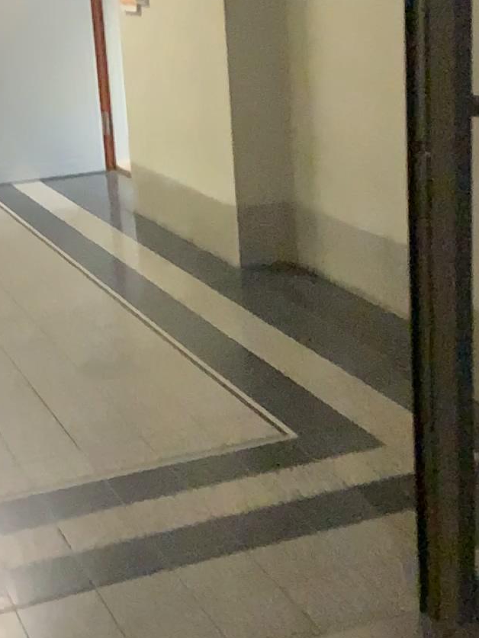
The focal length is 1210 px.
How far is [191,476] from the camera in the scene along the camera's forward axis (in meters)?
3.58

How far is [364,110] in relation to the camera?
4.87m

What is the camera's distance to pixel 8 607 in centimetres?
290

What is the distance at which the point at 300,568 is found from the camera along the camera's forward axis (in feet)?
9.90

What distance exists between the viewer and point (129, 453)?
376 centimetres

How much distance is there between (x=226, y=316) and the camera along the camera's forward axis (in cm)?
497

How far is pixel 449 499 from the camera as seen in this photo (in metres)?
2.52

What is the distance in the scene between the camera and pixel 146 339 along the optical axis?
15.6 ft
